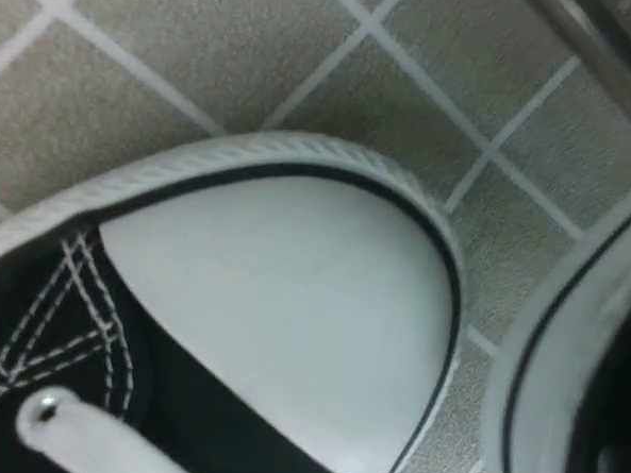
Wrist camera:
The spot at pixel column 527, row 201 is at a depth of 9 in.
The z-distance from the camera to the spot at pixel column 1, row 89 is 8 in.
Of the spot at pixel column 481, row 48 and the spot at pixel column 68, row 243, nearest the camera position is the spot at pixel column 68, row 243.
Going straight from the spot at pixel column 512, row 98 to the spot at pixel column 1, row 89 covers 5 in.
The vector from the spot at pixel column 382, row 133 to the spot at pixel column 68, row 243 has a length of 3 in.
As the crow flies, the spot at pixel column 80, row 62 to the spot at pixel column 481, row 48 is 4 in.
